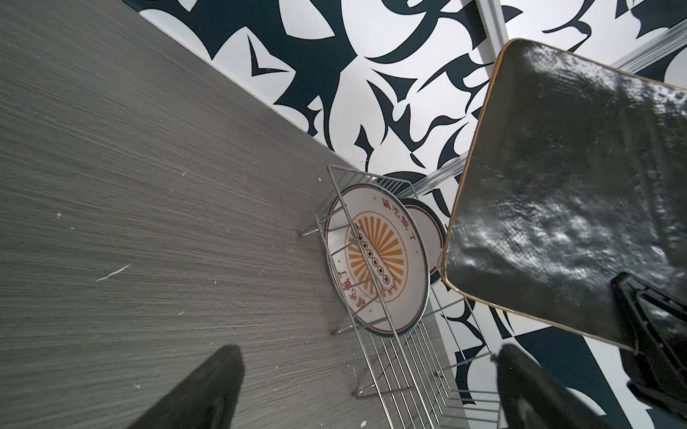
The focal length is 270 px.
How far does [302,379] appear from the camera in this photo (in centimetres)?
32.9

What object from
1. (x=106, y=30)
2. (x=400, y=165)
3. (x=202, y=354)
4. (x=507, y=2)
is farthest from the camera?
(x=400, y=165)

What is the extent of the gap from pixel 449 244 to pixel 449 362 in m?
0.58

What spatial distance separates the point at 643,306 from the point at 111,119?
20.20 inches

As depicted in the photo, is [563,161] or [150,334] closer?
[563,161]

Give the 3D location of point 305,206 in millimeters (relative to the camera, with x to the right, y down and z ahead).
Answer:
(-64, -14, 476)

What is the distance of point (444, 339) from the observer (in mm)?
696

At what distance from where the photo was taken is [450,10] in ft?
1.53

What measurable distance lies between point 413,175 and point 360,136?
26.4 cm

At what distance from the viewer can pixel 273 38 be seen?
1.515 feet

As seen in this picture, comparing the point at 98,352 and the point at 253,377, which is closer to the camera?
the point at 98,352

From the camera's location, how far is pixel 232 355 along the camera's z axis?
0.10 meters

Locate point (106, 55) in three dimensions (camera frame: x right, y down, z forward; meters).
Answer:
(-0.260, -0.164, 0.315)

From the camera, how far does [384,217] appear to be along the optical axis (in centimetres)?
35.7

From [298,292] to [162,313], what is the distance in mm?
163

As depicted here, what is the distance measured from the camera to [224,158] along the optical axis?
382 millimetres

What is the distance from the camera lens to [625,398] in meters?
0.49

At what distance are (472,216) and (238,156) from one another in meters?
0.33

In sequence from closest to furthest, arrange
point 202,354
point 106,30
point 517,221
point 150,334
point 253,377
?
point 517,221 → point 150,334 → point 202,354 → point 253,377 → point 106,30

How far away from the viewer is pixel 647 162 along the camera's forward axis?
21.4 centimetres

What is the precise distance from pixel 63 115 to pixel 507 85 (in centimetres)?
39.6

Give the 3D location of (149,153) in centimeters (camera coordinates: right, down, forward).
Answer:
(-20.8, -6.2, 30.6)

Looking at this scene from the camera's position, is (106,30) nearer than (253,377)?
No
